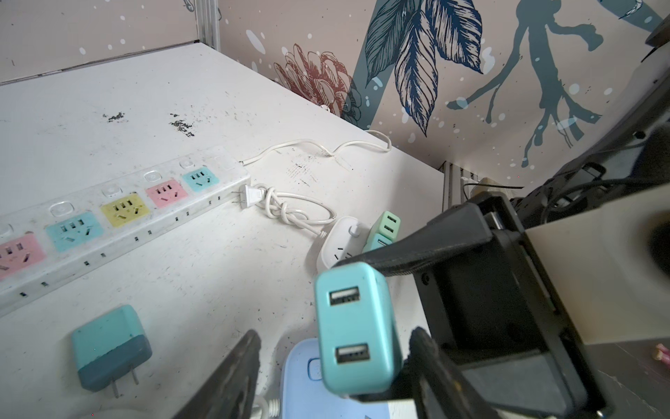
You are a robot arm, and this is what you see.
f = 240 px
the teal plug at (110, 342) left-right relation to gripper: Left
finger-to-blue socket block at (359, 345) gap: 15 mm
tool-frame up/down offset to the teal plug at (110, 342): Down 92 mm
axial distance tip to the teal plug at (110, 342): 65 mm
